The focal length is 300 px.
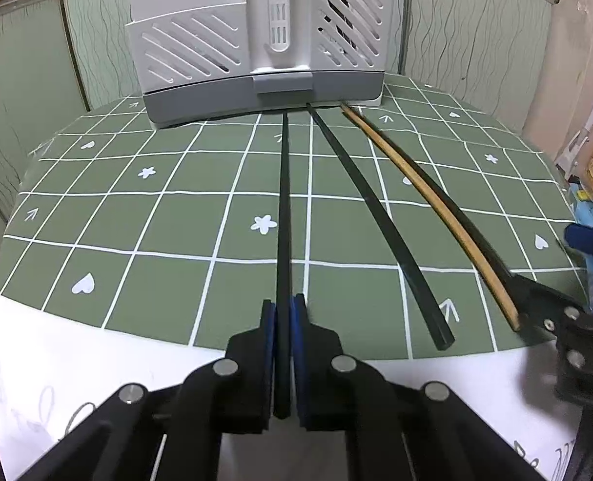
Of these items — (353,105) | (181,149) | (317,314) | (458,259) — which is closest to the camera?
(317,314)

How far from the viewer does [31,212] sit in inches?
6.81

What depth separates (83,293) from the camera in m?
0.13

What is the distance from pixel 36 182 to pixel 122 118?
12.5 cm

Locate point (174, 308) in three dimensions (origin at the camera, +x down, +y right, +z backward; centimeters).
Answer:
(3.2, -5.7, -13.1)

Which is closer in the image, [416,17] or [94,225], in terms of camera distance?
[94,225]

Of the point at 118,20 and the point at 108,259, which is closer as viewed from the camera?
the point at 108,259

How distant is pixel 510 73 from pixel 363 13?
0.67m

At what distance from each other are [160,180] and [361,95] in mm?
209

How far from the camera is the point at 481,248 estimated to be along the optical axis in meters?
0.15

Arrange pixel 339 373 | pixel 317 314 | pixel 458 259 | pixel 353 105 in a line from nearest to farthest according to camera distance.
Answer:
1. pixel 339 373
2. pixel 317 314
3. pixel 458 259
4. pixel 353 105

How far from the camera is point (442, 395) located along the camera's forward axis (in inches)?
2.47

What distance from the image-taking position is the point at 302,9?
20.1cm

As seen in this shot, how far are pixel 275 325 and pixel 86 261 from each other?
4.86 inches

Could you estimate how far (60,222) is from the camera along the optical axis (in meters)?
0.17

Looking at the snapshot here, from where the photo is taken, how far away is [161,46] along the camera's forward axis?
0.645 ft

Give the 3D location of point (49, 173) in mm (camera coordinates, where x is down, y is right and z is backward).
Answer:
(-63, -231, -206)

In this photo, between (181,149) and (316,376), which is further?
(181,149)

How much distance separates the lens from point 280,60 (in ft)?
0.78

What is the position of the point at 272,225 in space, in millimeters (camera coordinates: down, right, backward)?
(-8, -13, -167)

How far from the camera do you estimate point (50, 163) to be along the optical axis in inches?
8.57

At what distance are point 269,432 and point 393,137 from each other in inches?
9.27

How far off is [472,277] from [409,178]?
85mm
